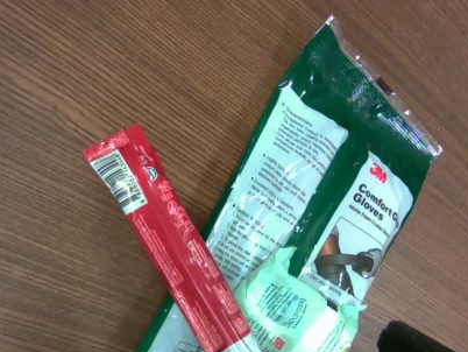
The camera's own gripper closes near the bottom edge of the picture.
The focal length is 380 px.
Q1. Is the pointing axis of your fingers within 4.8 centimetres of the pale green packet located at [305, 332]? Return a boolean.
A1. False

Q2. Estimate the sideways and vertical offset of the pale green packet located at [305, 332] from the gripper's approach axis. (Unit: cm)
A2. Right 6.5 centimetres and down 7.6 centimetres.

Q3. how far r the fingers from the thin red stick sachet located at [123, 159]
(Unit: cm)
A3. 11.6 centimetres.

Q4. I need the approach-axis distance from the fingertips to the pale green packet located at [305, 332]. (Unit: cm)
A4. 8.3 centimetres.

